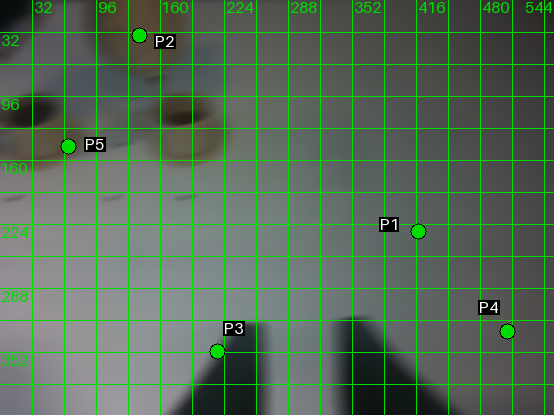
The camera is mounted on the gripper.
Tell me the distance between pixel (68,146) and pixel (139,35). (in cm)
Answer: 14.8
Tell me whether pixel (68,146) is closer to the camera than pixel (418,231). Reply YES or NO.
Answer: NO.
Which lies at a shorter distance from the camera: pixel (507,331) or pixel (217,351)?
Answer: pixel (507,331)
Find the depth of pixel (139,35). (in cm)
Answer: 42.9
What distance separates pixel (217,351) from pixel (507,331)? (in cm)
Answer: 28.8
